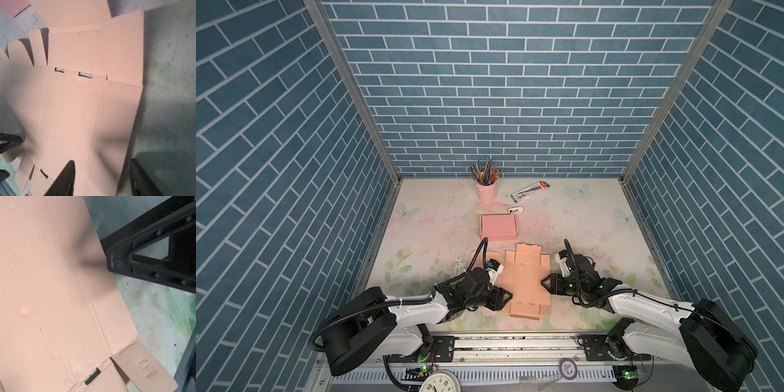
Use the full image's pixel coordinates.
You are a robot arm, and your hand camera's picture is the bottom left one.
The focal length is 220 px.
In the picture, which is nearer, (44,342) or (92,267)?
(44,342)

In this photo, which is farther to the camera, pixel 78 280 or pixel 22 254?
pixel 78 280

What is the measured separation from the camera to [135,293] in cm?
26.6

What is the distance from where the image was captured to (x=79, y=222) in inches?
8.45

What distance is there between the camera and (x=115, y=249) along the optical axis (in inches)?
6.78

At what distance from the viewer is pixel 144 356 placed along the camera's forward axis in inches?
8.89

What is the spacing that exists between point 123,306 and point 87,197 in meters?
0.106

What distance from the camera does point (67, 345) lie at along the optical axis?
163mm

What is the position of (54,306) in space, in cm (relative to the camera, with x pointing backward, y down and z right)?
(-16.2, 0.9, -3.1)

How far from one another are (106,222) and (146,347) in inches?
4.91

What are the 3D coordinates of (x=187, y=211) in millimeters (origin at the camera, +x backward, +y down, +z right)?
(-165, -44, 47)

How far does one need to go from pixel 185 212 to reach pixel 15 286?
0.109 metres

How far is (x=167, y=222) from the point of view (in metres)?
0.167

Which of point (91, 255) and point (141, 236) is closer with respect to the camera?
point (141, 236)

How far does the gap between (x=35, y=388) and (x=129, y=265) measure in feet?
0.340

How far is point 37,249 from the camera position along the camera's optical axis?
16.3 centimetres

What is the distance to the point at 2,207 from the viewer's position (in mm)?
145
